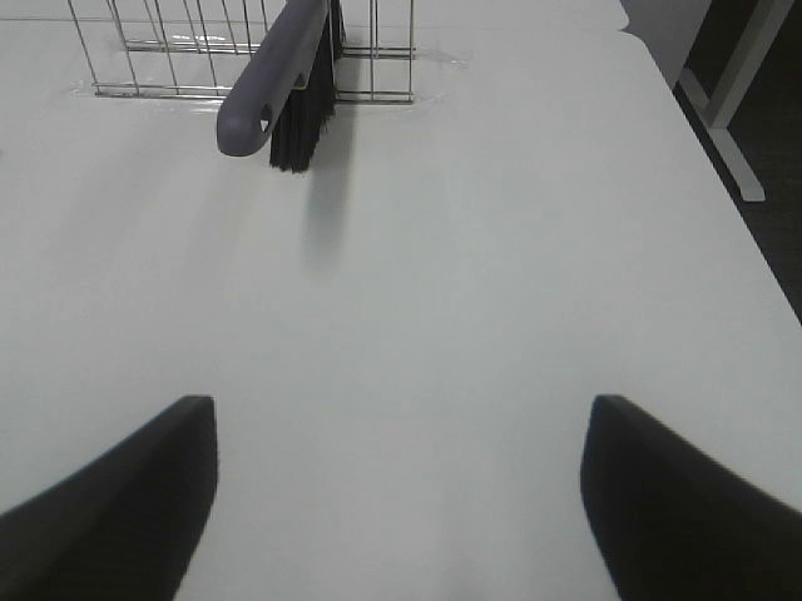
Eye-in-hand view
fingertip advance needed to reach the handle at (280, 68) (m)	0.328
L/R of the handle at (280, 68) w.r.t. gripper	left
